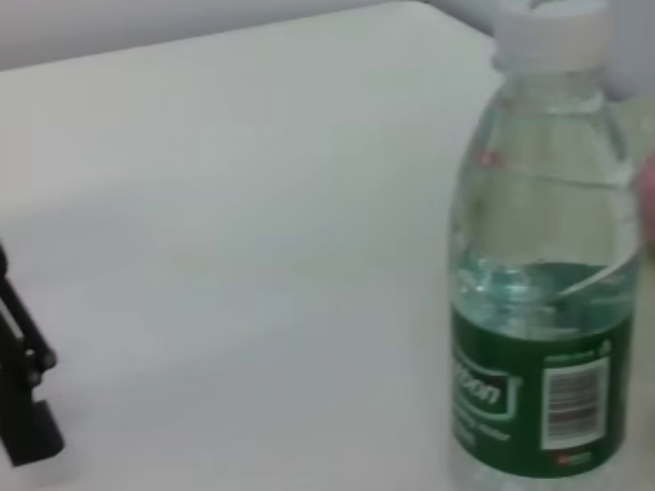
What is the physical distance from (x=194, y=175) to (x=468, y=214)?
1.103 feet

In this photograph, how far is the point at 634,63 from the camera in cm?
66.6

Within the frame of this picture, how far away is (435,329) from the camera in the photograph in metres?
0.47

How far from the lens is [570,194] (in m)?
0.30

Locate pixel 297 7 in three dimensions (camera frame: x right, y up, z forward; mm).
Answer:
(-25, 201, 892)

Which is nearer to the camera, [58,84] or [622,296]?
[622,296]

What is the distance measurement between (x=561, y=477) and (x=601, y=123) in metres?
0.12

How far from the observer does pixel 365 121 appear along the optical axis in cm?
68.6

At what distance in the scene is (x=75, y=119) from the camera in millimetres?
715

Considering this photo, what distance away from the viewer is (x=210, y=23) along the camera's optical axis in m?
0.88

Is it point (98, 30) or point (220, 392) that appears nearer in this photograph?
point (220, 392)

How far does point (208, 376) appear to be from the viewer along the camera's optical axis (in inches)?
17.87

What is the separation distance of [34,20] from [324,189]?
354mm

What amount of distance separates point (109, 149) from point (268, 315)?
227 mm

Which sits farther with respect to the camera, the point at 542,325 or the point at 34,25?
the point at 34,25

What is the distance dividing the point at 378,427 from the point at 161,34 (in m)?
0.54

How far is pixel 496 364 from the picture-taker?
1.069ft

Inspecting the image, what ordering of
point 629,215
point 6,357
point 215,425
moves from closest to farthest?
point 629,215
point 6,357
point 215,425

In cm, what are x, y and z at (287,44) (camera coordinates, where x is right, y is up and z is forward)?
(-3.2, 15.8, 82.9)

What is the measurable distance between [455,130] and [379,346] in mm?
239

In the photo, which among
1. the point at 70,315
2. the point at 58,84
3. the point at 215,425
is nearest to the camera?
the point at 215,425

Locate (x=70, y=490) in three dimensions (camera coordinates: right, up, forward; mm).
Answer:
(-94, -89, 399)

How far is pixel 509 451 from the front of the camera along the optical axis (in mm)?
340
